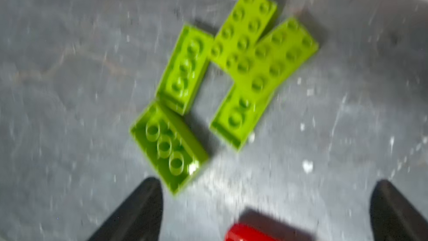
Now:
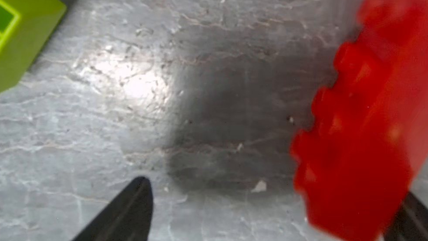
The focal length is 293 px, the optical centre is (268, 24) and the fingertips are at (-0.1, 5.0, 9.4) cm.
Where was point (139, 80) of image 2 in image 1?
[231, 196]
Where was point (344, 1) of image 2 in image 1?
[323, 177]
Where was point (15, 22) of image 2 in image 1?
[199, 168]
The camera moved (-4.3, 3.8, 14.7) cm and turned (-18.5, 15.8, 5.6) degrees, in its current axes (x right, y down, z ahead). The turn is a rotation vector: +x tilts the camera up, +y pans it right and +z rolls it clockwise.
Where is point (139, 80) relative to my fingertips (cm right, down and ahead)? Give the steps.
Same point in image 1: (231, 196)
Lens distortion: small, but non-square pixels can throw off triangulation
Depth ≈ 10.3 cm
Right of the camera ≈ -4.5 cm
Down from the camera ≈ 1.8 cm
From the fingertips = (right, down, depth) - fingertips = (-4.5, 1.8, 10.3) - (-0.1, 5.0, 9.4) = (-4.4, -3.2, 0.9) cm
Between the fingers? no
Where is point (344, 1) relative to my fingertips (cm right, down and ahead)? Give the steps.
Same point in image 1: (323, 177)
Lens distortion: small
With the camera's turn undone = (323, 177) rotated by (18.5, -15.8, -5.6) degrees = (248, 67)
Disparity in x = 248 - 344 = -96 px
Pixels from centre = 248 - 268 = -20 px
Depth = (focal length · move right - pixels from centre · move ahead) / disparity = (293 · (-4.3) - (-20) · 14.7) / (-96) = (-1259.9 - (-294)) / (-96) = -965.9 / (-96) = 10.1 cm
Right of the camera = (x - centre x) · depth / focal length = (344 - 268) · 10.1 / 293 = 2.6 cm
Down from the camera = (y - centre y) · depth / focal length = (1 - 24) · 10.1 / 293 = -0.8 cm
From the fingertips = (right, down, depth) - fingertips = (2.6, -0.8, 10.1) - (-0.1, 5.0, 9.4) = (2.7, -5.8, 0.7) cm
Between the fingers? no
